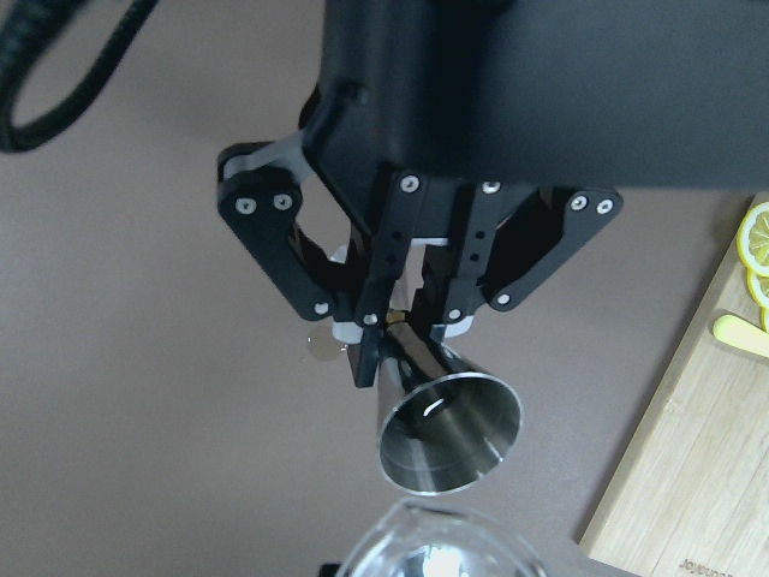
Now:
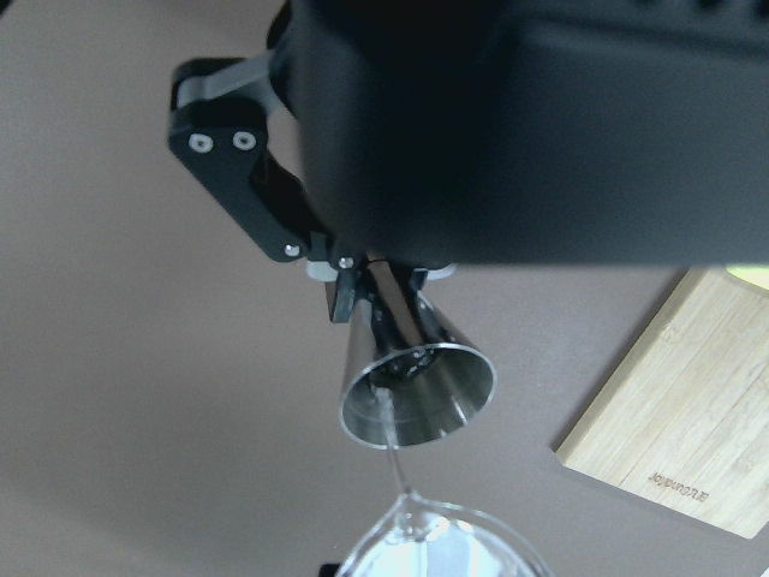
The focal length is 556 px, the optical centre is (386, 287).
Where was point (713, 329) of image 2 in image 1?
[715, 399]
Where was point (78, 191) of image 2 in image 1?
[95, 302]
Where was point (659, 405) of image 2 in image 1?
[676, 483]
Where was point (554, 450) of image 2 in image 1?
[577, 542]
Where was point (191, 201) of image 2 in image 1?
[201, 305]
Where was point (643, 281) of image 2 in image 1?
[639, 355]
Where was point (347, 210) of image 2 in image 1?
moved
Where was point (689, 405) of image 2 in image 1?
[706, 481]
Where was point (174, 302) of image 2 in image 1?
[184, 406]
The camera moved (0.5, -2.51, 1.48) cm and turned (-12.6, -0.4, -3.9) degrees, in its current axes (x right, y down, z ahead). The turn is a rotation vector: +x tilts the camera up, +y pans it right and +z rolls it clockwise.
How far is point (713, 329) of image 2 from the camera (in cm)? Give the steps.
In image 1: (715, 399)
Lens distortion: small
Corrected for the turn = (715, 399) rotated by (12.6, 0.4, 3.9) degrees = (708, 297)
Disparity in y = 297 - 329 = -32 px
Pixels from centre = 297 - 287 = 10 px
Depth = (focal length × move down - pixels from centre × move ahead) / disparity = (556 × (-2.51) - 10 × 1.48) / (-32) = (-1395.56 - 14.8) / (-32) = -1410.36 / (-32) = 44.1 cm
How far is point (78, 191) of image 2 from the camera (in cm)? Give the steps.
In image 1: (95, 302)
Lens distortion: small
Corrected for the turn = (95, 302) rotated by (12.6, 0.4, 3.9) degrees = (97, 158)
Disparity in y = 158 - 191 = -33 px
Pixels from centre = 158 - 287 = -129 px
Depth = (focal length × move down - pixels from centre × move ahead) / disparity = (556 × (-2.51) - (-129) × 1.48) / (-33) = (-1395.56 - (-190.92)) / (-33) = -1204.64 / (-33) = 36.5 cm
